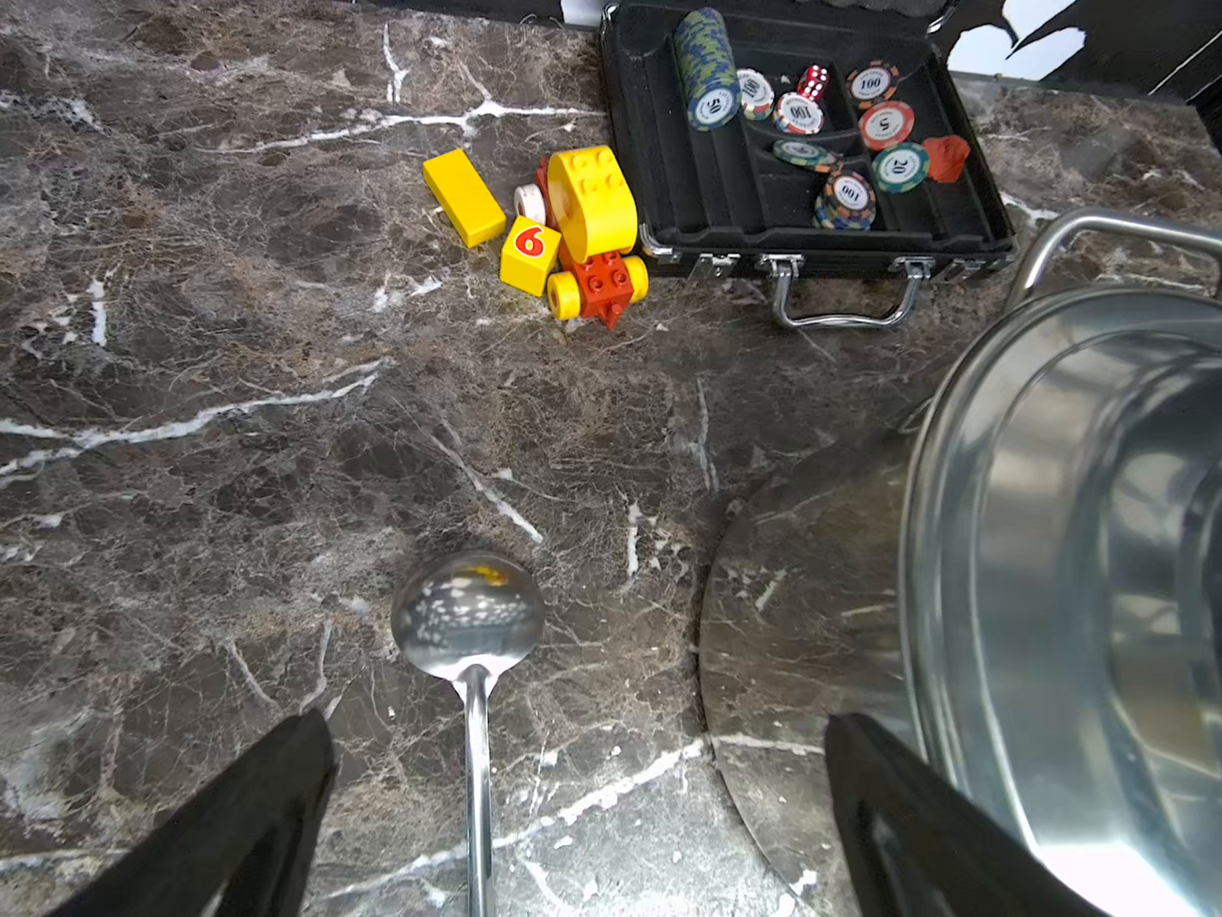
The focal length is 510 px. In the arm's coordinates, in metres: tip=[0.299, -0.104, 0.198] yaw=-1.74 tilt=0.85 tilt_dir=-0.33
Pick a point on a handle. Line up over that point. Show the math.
Handle: at (478, 753)
Where the gripper would land: (511, 682)
Offset right in the image ~ -0.015 m
Offset up in the image ~ -0.025 m
Image right, in the arm's axes = (cos(yaw), sin(yaw)) = (cos(-1.74), sin(-1.74)) = (-0.168, -0.986)
Image up, in the arm's axes = (-sin(yaw), cos(yaw)) = (0.986, -0.168)
Move = offset right * image right + offset up * image up = -0.015 * (-0.168, -0.986) + (-0.025) * (0.986, -0.168) = (-0.022, 0.019) m
Target = tip + move = (0.299, -0.104) + (-0.022, 0.019) = (0.277, -0.085) m
Length of the move = sqrt((-0.022)**2 + 0.019**2) = 0.029 m
Lined up to begin with (within 0.02 m)? 0.029 >= 0.02, so no
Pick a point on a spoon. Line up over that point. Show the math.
Spoon: at (468, 606)
Where the gripper would land: (511, 682)
Offset right in the image ~ -0.024 m
Offset up in the image ~ 0.032 m
Image right, in the arm's axes = (cos(yaw), sin(yaw)) = (cos(-1.74), sin(-1.74)) = (-0.168, -0.986)
Image up, in the arm's axes = (-sin(yaw), cos(yaw)) = (0.986, -0.168)
Move = offset right * image right + offset up * image up = -0.024 * (-0.168, -0.986) + 0.032 * (0.986, -0.168) = (0.036, 0.018) m
Target = tip + move = (0.299, -0.104) + (0.036, 0.018) = (0.335, -0.086) m
Length of the move = sqrt(0.036**2 + 0.018**2) = 0.040 m
Lined up to begin with (within 0.02 m)? 0.040 >= 0.02, so no
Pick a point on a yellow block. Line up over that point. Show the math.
Yellow block: at (453, 179)
Where the gripper would land: (511, 682)
Offset right in the image ~ -0.051 m
Offset up in the image ~ 0.285 m
Image right, in the arm's axes = (cos(yaw), sin(yaw)) = (cos(-1.74), sin(-1.74)) = (-0.168, -0.986)
Image up, in the arm's axes = (-sin(yaw), cos(yaw)) = (0.986, -0.168)
Move = offset right * image right + offset up * image up = -0.051 * (-0.168, -0.986) + 0.285 * (0.986, -0.168) = (0.290, 0.002) m
Target = tip + move = (0.299, -0.104) + (0.290, 0.002) = (0.589, -0.102) m
Length of the move = sqrt(0.290**2 + 0.002**2) = 0.290 m
Lined up to begin with (within 0.02 m)? 0.290 >= 0.02, so no
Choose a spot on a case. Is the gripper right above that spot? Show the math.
Case: at (722, 202)
Where the gripper would land: (511, 682)
Offset right in the image ~ 0.137 m
Offset up in the image ~ 0.295 m
Image right, in the arm's axes = (cos(yaw), sin(yaw)) = (cos(-1.74), sin(-1.74)) = (-0.168, -0.986)
Image up, in the arm's axes = (-sin(yaw), cos(yaw)) = (0.986, -0.168)
Move = offset right * image right + offset up * image up = 0.137 * (-0.168, -0.986) + 0.295 * (0.986, -0.168) = (0.268, -0.185) m
Target = tip + move = (0.299, -0.104) + (0.268, -0.185) = (0.567, -0.289) m
Length of the move = sqrt(0.268**2 + (-0.185)**2) = 0.326 m
Lined up (within 0.02 m)? 0.326 >= 0.02, so no
